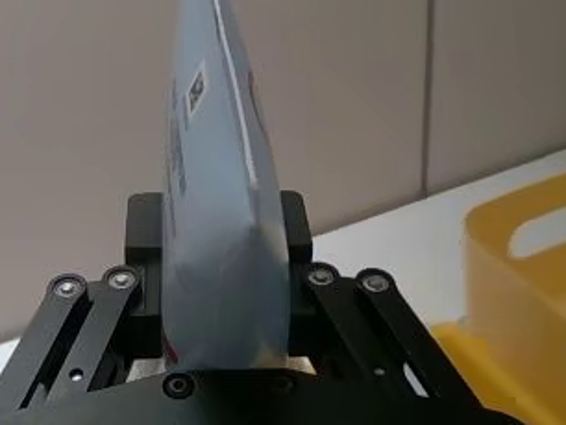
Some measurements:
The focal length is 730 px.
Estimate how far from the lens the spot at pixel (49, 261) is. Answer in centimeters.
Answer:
Roughly 56.4 cm.
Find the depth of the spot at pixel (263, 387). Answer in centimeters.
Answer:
12.9 cm, roughly.
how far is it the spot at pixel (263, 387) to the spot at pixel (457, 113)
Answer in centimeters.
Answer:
My estimate is 63.1 cm.
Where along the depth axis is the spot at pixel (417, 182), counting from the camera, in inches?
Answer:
Roughly 29.3 in from the viewpoint.
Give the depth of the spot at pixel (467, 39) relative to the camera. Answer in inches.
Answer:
Close to 26.6 in.
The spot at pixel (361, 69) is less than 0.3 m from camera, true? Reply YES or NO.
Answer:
NO
